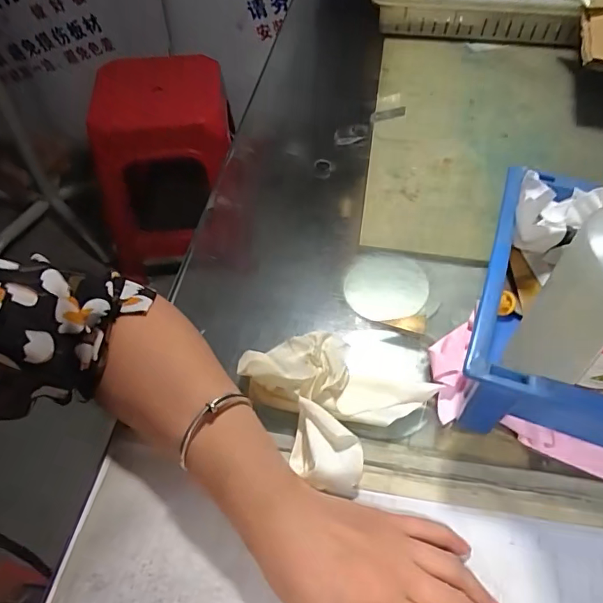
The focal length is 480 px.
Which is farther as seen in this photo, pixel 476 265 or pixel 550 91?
pixel 550 91

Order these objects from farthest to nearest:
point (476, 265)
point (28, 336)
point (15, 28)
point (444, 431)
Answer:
point (15, 28) → point (476, 265) → point (444, 431) → point (28, 336)

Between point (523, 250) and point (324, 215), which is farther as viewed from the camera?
point (324, 215)

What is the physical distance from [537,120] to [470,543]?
1.737 feet

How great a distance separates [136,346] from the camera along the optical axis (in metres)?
0.328

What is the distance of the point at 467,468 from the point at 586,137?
0.460 m

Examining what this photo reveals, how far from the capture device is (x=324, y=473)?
0.318m

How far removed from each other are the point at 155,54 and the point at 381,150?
116.2 centimetres

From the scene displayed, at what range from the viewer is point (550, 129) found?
0.605 m

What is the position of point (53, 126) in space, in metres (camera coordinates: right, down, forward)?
(-0.888, -0.626, 1.707)

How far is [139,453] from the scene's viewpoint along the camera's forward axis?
0.343 meters

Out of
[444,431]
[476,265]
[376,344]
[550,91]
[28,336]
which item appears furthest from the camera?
[550,91]

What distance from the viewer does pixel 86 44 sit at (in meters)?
1.473

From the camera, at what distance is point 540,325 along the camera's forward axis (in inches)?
11.62

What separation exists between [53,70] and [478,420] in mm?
1772

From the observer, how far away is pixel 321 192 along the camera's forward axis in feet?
1.710

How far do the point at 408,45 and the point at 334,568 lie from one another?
0.746 m

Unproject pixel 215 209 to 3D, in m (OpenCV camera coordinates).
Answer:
(-0.089, -0.095, 0.495)

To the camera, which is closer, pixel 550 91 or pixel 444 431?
pixel 444 431

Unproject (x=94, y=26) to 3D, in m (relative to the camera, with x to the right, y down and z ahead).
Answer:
(-0.617, -0.821, 1.420)

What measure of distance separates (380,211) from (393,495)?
0.286 meters

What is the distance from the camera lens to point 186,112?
4.877 feet

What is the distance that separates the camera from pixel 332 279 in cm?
44.9
